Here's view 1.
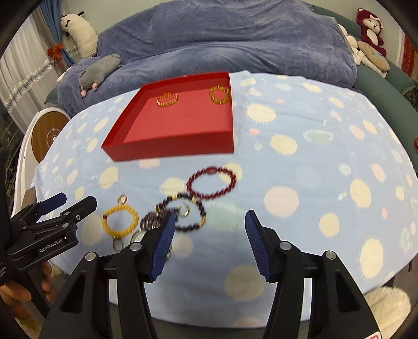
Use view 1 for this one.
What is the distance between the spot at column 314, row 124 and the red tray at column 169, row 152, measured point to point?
Looks like 285mm.
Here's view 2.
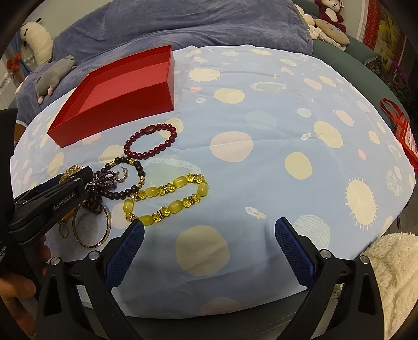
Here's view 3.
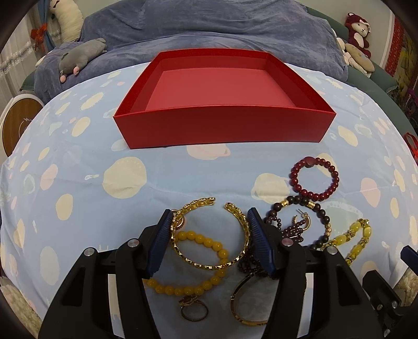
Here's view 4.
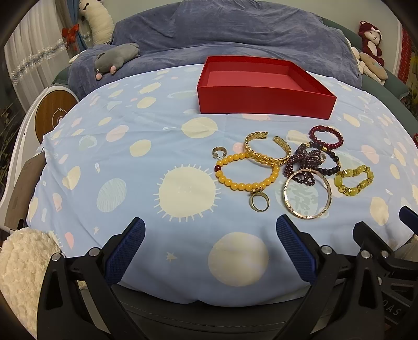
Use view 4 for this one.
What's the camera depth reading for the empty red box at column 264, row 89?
206mm or so.
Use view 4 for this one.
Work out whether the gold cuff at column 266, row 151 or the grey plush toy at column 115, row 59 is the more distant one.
It would be the grey plush toy.
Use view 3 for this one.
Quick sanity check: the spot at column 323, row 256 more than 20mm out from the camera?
Yes
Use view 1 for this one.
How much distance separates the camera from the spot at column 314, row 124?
That's 267mm.
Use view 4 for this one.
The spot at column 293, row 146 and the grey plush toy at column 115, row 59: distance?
I get 1217mm.
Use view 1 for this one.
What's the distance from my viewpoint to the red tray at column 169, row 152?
The depth is 260mm.
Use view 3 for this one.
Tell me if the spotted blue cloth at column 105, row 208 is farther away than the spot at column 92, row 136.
No
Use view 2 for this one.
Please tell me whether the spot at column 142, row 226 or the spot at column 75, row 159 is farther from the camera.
That's the spot at column 75, row 159.
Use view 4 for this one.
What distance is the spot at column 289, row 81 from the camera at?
341mm, roughly.
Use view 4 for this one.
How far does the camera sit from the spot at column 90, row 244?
127mm from the camera.
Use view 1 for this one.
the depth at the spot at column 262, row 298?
137mm from the camera.
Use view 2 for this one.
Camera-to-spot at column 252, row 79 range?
I'd estimate 255mm.
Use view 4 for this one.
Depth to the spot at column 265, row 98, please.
I'd estimate 218mm.
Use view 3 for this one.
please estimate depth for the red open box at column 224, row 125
150mm.
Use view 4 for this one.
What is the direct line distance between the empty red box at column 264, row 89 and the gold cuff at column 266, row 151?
Close to 98mm.
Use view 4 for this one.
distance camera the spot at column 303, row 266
62mm or so.
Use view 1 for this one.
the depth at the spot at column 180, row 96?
The spot at column 180, row 96 sits about 385mm away.
